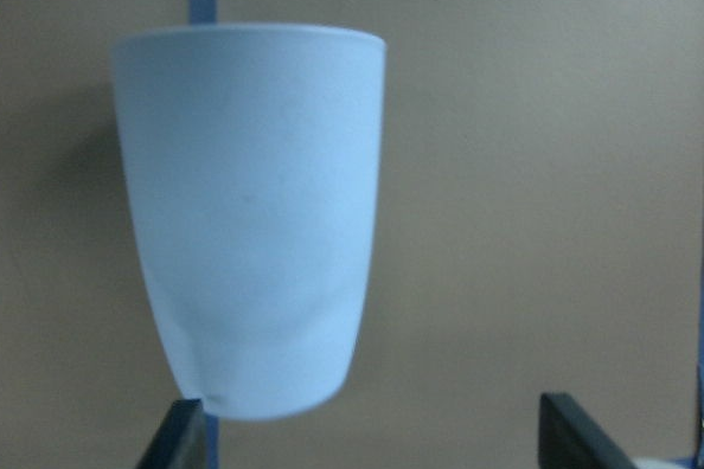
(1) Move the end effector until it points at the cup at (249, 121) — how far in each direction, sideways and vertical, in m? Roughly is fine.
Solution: 0.03 m to the left, 0.08 m up.
